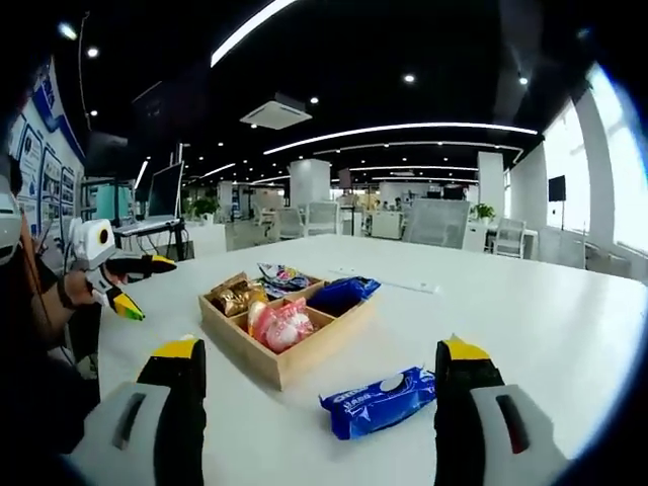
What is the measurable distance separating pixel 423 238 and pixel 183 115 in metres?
4.138

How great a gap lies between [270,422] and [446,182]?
252.94 inches

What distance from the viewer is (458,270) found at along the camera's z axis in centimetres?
54.5

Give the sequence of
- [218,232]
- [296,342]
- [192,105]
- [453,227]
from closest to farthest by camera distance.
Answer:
[296,342] → [453,227] → [218,232] → [192,105]

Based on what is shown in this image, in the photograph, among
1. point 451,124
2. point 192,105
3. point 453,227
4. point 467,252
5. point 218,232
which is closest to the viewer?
point 467,252

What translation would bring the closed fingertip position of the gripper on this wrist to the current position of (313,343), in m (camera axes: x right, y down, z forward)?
(-0.020, 0.050, 0.088)

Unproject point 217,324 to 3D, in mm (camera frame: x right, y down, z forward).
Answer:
(-145, 108, 258)

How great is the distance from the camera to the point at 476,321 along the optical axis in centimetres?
28.0

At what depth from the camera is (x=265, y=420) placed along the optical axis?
0.141 m

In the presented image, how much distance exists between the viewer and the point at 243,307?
0.266 metres

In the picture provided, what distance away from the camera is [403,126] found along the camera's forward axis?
3.368m

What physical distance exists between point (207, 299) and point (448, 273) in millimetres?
590

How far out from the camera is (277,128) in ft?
11.662

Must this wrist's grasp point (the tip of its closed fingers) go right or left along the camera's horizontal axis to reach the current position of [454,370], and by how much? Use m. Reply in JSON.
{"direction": "right", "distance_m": 0.044}

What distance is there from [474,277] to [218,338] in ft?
2.026

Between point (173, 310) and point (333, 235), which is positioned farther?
point (333, 235)

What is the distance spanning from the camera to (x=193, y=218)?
2.074 metres

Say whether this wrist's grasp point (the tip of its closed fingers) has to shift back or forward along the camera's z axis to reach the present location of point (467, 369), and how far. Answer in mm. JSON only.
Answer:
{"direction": "back", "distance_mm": 66}

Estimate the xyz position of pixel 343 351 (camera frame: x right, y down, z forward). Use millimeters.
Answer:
(29, 135, 251)

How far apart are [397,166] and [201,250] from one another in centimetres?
523.2

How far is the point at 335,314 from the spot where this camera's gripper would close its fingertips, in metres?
0.202

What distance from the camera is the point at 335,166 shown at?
5978 millimetres

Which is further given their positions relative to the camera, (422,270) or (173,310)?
(422,270)

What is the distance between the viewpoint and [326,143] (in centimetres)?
517.3

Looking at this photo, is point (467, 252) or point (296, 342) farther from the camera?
point (467, 252)

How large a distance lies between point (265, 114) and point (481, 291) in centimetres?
362.7

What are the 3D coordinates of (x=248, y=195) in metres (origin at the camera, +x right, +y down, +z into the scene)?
(-1.976, -1.388, 5.455)
